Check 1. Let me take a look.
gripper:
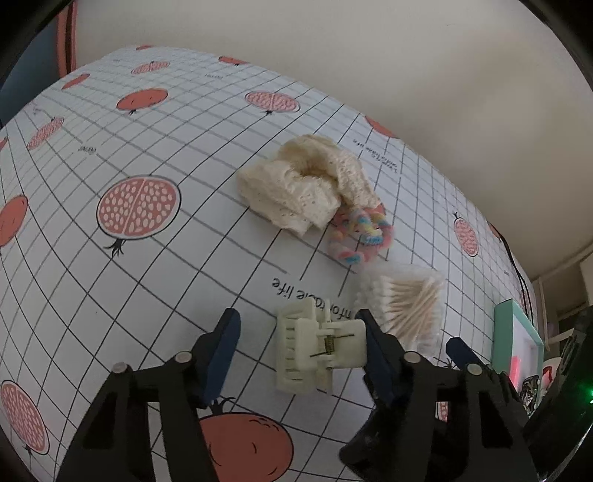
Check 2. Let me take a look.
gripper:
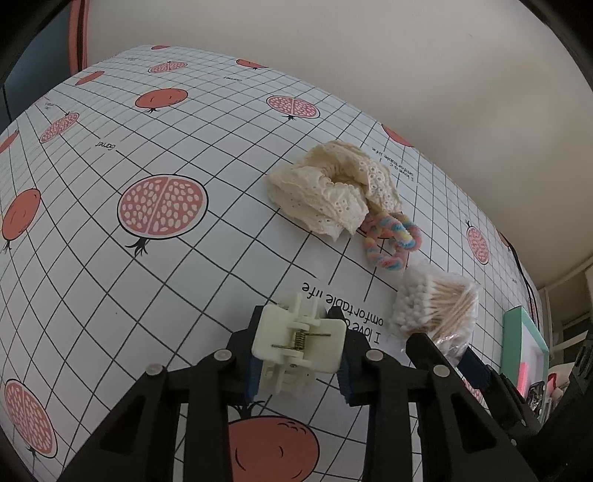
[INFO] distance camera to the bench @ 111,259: 4in
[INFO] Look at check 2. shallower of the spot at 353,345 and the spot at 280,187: the spot at 353,345
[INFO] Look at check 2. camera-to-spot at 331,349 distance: 3in
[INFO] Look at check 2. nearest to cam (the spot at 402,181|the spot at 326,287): the spot at 326,287
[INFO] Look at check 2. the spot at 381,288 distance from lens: 6in
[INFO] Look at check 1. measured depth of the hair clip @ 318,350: 4in
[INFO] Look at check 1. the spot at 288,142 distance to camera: 7in
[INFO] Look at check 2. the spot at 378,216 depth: 6in
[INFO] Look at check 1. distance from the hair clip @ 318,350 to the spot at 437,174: 14in
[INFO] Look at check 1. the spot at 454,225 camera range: 10in
